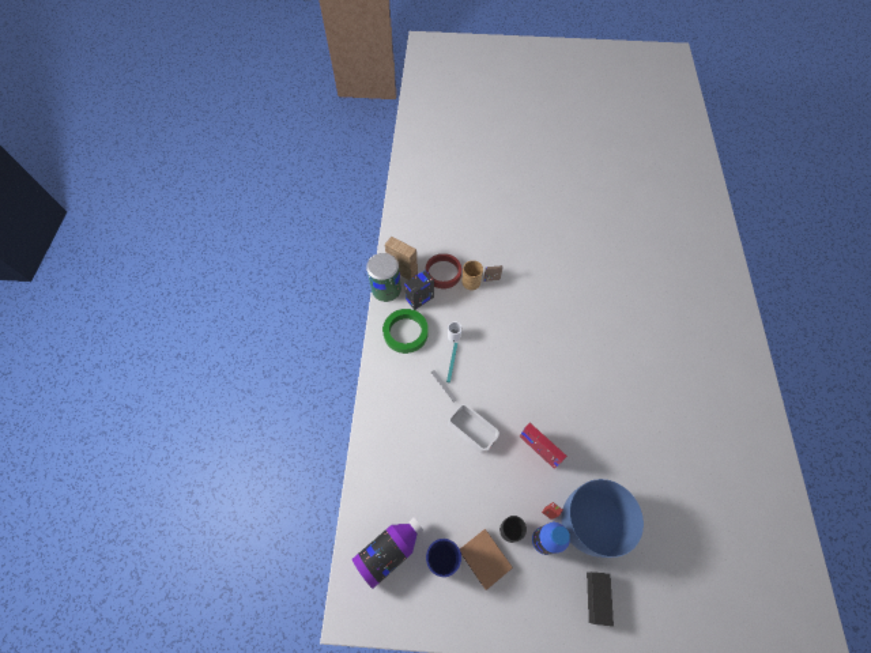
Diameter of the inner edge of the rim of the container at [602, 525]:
5.2 in
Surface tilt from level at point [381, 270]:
2 degrees
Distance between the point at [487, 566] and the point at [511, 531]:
3.2 in
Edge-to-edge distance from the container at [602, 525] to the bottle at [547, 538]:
0.4 in
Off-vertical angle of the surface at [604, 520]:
90 degrees
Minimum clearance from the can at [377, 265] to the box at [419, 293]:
0.8 in
